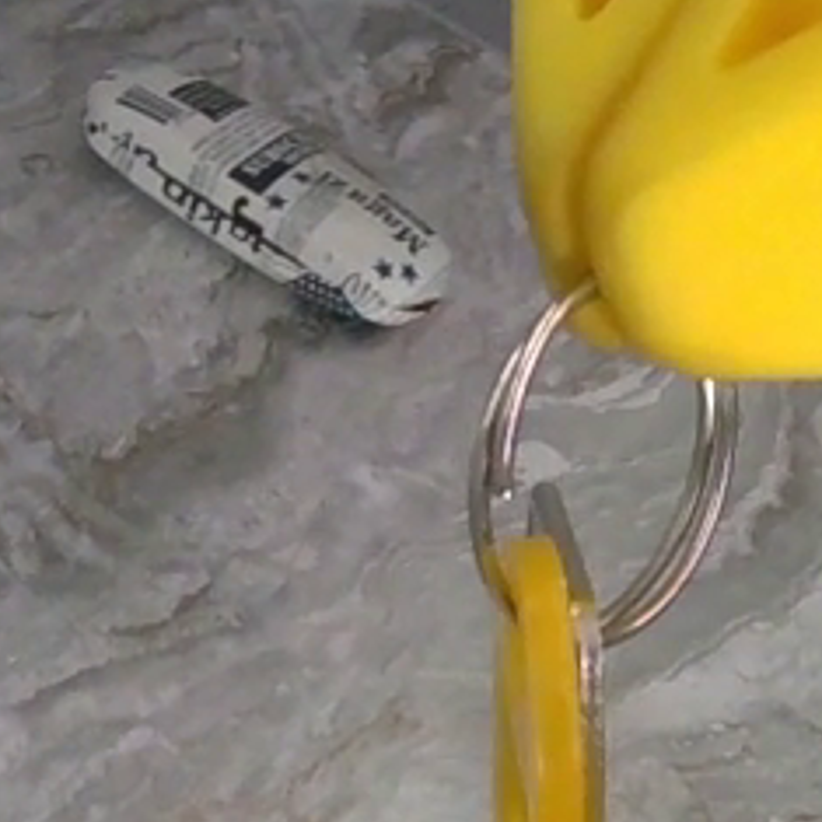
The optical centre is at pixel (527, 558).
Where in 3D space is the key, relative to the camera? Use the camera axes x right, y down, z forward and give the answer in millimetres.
(1, 10, 79)
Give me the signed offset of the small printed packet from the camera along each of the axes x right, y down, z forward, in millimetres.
(-102, -144, 535)
